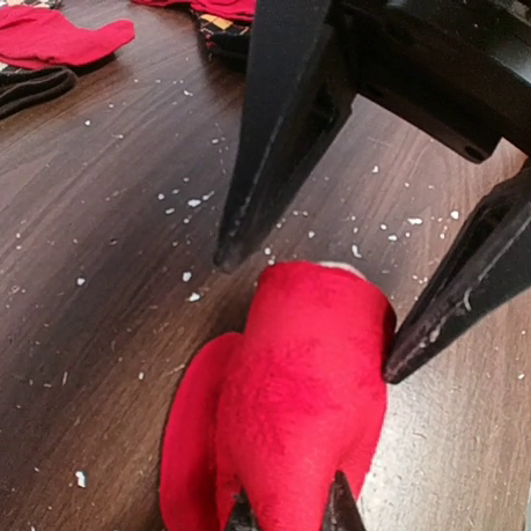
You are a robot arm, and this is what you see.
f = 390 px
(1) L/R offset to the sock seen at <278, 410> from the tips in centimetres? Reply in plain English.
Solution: It comes to 0.4 cm to the left.
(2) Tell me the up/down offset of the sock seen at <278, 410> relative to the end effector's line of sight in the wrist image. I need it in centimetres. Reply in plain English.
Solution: A correction of 3.0 cm up.
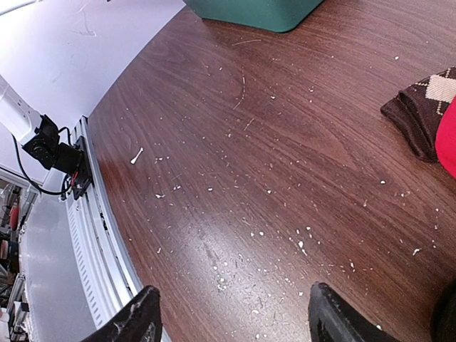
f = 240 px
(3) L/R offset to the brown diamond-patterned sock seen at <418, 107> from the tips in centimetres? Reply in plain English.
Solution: It comes to 16.6 cm to the right.
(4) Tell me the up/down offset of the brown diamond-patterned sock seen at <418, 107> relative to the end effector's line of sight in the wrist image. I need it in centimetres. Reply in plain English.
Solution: A correction of 7.2 cm up.
